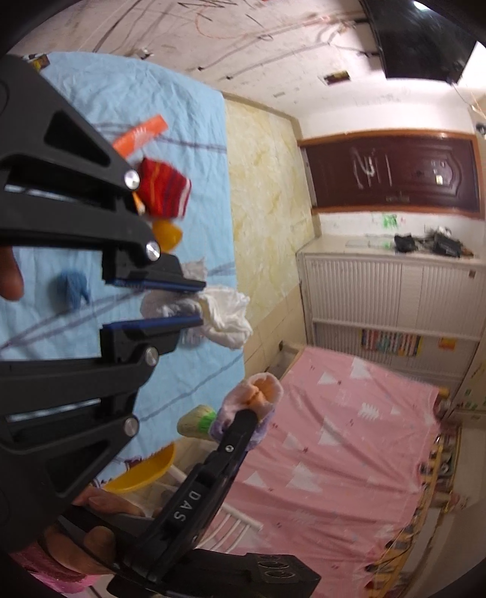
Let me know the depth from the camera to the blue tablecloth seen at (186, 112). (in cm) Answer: Approx. 25.0 cm.
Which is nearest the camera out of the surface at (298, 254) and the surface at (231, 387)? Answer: The surface at (231, 387).
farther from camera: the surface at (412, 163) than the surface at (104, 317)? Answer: Yes.
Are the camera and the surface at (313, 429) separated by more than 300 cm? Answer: No.
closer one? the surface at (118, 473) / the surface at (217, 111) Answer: The surface at (118, 473).
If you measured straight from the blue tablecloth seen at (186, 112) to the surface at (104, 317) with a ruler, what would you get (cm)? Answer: Approx. 31.2 cm.
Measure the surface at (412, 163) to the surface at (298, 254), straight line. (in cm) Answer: Approx. 161.3 cm.
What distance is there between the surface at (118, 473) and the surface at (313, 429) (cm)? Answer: Approx. 140.6 cm.
